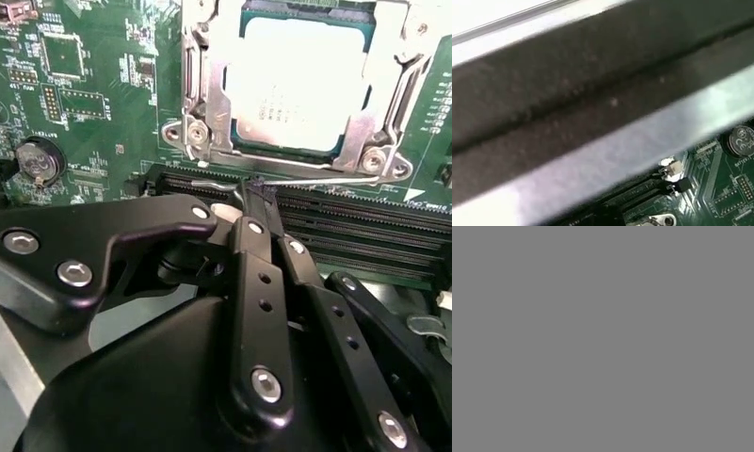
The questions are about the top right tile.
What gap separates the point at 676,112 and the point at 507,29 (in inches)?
7.91

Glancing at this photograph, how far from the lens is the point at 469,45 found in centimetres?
20.2

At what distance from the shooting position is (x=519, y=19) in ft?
0.69

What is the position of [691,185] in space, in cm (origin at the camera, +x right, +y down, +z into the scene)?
(5.3, 4.3, 17.9)

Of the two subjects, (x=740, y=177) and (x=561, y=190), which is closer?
(x=561, y=190)

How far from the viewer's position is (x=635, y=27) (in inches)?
1.32

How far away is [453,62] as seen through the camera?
19.8 centimetres

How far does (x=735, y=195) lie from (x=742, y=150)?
0.096 feet

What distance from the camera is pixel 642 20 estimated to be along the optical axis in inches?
1.33

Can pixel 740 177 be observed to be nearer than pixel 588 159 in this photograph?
No

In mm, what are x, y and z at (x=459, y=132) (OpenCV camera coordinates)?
(-15, 2, 29)

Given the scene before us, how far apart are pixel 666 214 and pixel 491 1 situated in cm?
19.0

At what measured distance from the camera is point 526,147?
30mm

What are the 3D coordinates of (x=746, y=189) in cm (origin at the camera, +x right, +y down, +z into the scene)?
(9.2, 4.9, 19.2)

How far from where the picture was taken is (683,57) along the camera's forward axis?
0.115 ft

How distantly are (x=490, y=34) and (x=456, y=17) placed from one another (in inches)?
1.07

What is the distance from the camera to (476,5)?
8.19 inches

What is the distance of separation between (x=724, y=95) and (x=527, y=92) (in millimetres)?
23

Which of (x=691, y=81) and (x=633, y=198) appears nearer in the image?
(x=691, y=81)

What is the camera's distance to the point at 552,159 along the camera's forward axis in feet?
0.10
